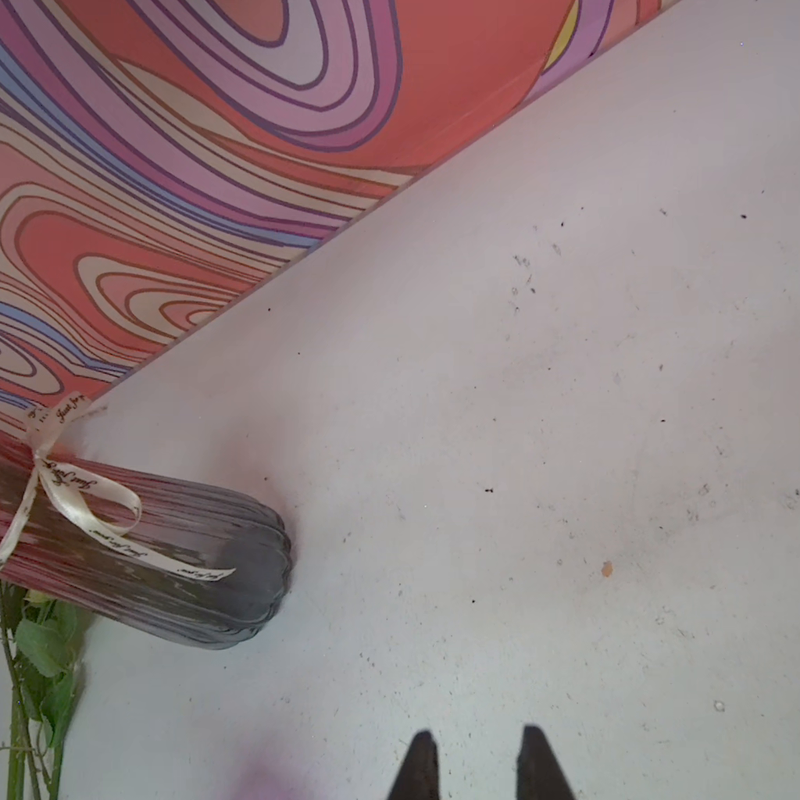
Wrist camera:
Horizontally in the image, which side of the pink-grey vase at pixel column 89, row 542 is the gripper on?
right
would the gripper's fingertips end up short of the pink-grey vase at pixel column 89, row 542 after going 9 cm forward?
yes
